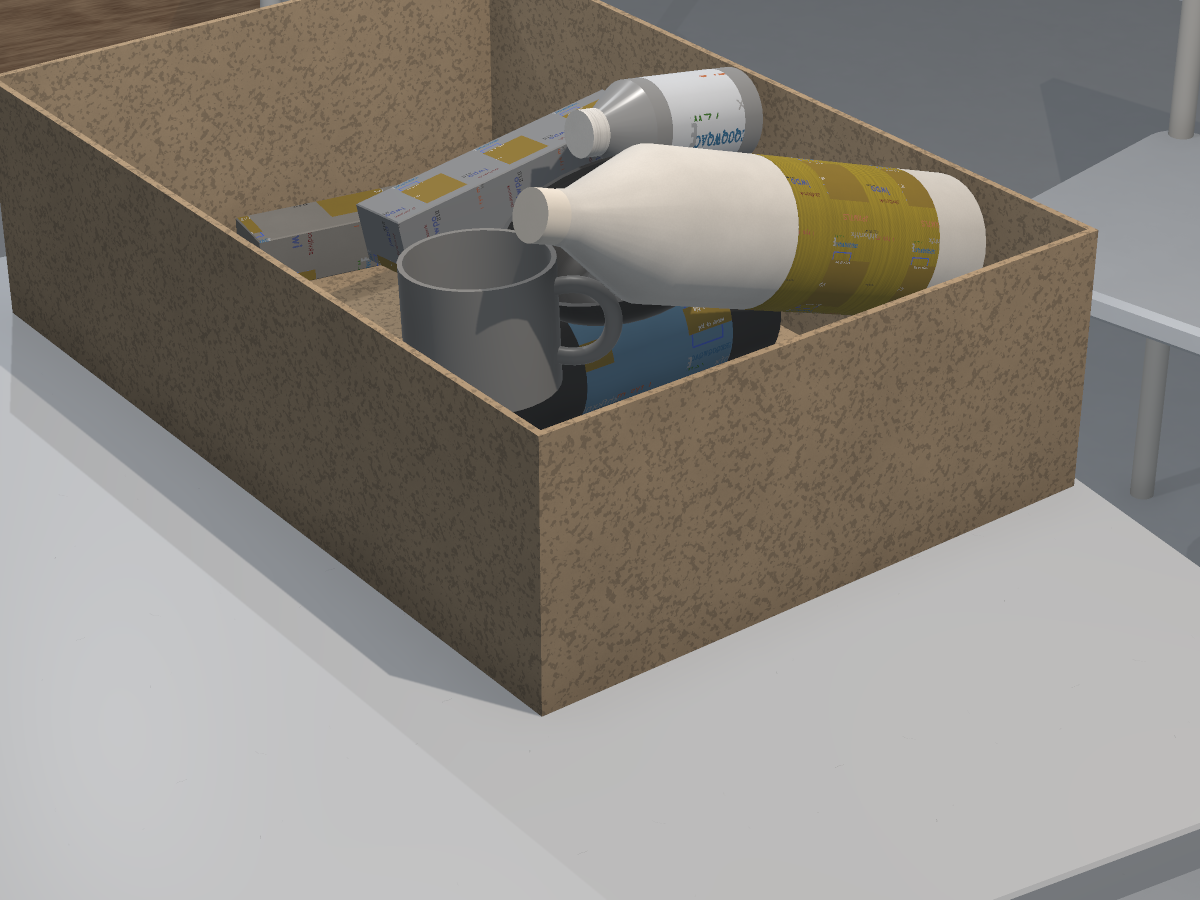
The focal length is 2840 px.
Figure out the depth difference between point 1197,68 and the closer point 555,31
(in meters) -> 1.09 m
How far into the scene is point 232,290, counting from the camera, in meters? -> 1.65 m
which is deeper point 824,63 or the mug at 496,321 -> Point 824,63
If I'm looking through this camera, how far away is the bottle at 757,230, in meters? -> 1.55 m
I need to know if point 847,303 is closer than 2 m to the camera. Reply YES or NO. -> YES
